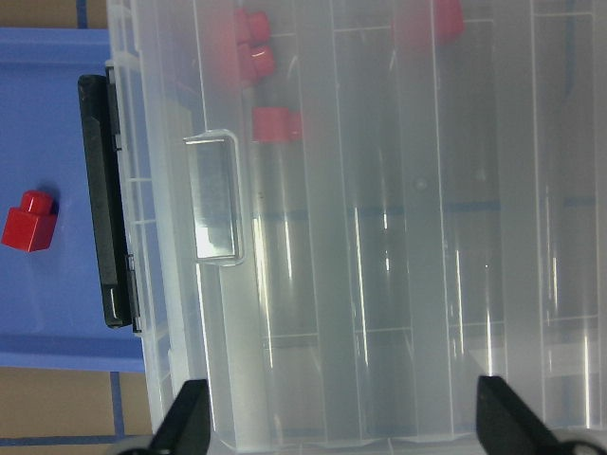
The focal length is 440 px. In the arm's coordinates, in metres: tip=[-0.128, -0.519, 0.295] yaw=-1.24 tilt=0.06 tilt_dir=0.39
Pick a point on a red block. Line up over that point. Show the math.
Red block: pixel (30, 222)
Spot straight below the gripper: (321, 268)
Gap right in the image ≈ -0.287 m
Gap up in the image ≈ 0.054 m
Image right, in the arm's axes = (cos(yaw), sin(yaw)) = (cos(-1.24), sin(-1.24)) = (0.325, -0.946)
Image up, in the arm's axes = (-sin(yaw), cos(yaw)) = (0.946, 0.325)
Move = gap right × image right + gap up × image up = -0.287 × (0.325, -0.946) + 0.054 × (0.946, 0.325) = (-0.042, 0.289) m
Target = tip + move = (-0.128, -0.519) + (-0.042, 0.289) = (-0.170, -0.230) m
Distance to move = √((-0.042)² + 0.289²) = 0.292 m
Lined up before the move (within 0.02 m)? 0.292 ≥ 0.02, so no
